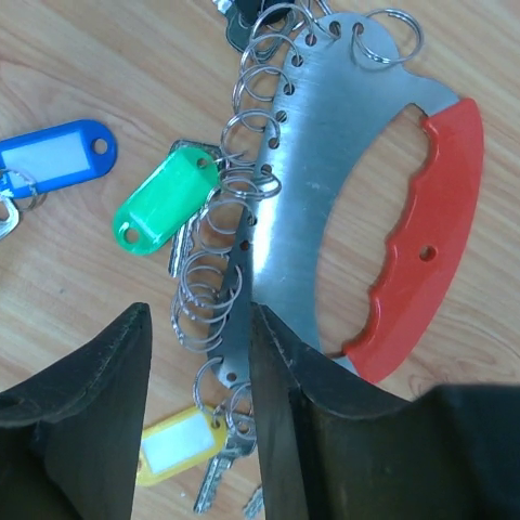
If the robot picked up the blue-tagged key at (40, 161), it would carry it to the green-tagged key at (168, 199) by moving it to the right in the frame.
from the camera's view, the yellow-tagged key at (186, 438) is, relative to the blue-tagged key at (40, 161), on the right.
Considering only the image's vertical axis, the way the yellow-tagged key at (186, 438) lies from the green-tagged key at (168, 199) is down.
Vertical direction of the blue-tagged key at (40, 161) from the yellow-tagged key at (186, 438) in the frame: up
